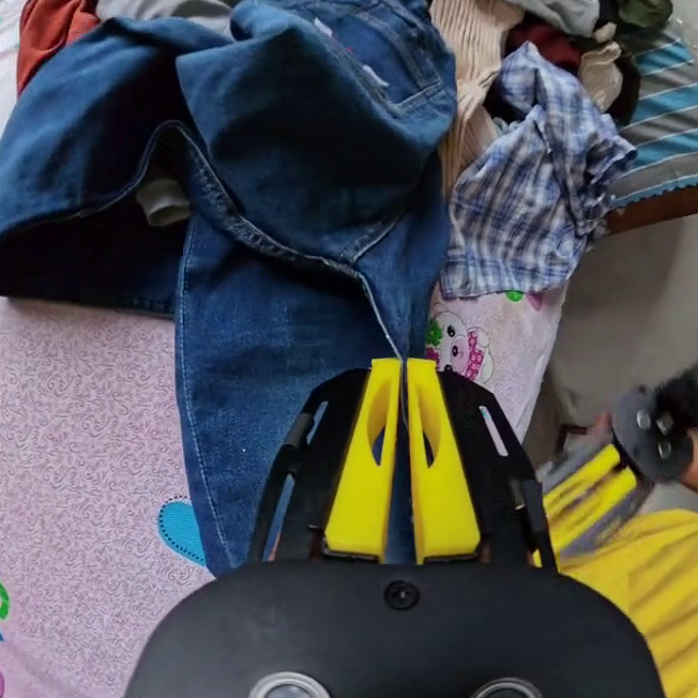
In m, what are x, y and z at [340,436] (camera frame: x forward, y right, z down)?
(0.088, -0.003, 0.026)

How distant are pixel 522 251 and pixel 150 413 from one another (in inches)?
22.30

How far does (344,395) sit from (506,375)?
1.372ft

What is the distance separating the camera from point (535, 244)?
1.495 ft

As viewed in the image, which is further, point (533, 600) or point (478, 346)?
point (478, 346)

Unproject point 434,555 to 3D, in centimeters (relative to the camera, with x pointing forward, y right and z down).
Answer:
(5.6, 1.8, 4.6)

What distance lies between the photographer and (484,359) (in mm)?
407

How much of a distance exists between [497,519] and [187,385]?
19.6cm

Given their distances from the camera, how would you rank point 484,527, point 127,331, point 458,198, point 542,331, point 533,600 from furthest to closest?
point 542,331 > point 458,198 > point 127,331 > point 484,527 > point 533,600

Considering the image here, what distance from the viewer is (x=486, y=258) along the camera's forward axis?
447 mm

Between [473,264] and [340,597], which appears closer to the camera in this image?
[340,597]

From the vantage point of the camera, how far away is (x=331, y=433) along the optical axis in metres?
0.089

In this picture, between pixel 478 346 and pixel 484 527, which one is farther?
pixel 478 346

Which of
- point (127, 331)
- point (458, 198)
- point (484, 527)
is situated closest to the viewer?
point (484, 527)

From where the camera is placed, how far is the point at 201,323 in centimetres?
19.7

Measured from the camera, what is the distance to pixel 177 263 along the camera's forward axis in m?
0.197

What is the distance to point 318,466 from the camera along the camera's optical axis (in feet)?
0.260

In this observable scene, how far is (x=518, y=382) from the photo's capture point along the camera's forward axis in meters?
0.457

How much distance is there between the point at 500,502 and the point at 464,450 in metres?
0.019

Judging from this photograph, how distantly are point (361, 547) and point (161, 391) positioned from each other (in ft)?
0.603

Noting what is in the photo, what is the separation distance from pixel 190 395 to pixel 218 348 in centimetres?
3.8

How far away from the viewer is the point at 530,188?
1.296 feet

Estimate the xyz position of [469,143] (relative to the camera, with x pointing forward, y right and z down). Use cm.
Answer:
(35.5, 16.1, -29.8)
